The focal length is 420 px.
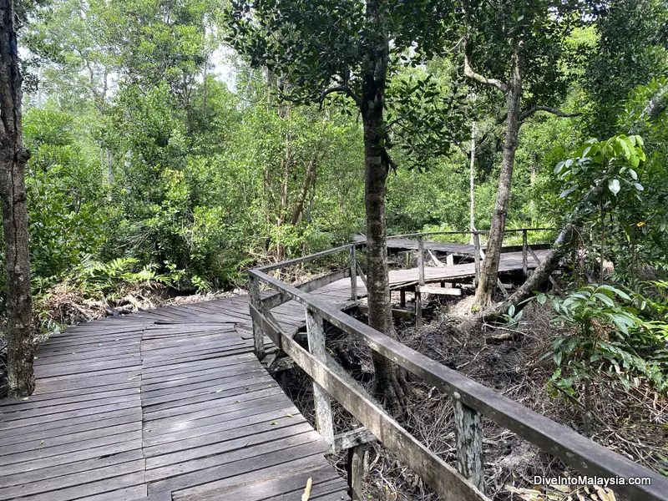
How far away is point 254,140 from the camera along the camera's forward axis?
10.4 m

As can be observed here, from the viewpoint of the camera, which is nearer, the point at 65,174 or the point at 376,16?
the point at 376,16

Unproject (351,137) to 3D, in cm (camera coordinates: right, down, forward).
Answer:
(48, -318, 1192)

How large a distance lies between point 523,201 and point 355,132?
13.7 metres

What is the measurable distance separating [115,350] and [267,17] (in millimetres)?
4300

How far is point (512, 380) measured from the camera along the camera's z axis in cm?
588

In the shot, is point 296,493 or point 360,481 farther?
point 360,481

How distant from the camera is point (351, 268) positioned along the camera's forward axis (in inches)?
315

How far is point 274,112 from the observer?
1059 cm

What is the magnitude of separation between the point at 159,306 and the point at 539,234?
15.4 m

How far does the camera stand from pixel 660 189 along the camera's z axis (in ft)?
15.0

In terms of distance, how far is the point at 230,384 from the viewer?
13.2 ft

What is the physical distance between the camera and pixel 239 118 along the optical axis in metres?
14.5

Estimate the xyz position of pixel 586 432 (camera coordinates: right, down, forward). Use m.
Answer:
(2.44, 1.76, 4.11)

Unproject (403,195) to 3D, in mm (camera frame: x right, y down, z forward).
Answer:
(3642, -2857, 22156)

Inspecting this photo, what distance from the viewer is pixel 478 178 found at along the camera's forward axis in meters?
25.0

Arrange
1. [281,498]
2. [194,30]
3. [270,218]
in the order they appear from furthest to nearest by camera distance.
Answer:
[194,30] > [270,218] > [281,498]

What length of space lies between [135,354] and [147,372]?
2.50 feet

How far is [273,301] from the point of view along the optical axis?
5.55 m

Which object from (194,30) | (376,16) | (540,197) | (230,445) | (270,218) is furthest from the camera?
(194,30)

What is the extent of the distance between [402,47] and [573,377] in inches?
150

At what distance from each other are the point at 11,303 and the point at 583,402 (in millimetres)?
5615

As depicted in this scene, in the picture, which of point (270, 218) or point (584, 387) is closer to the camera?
point (584, 387)
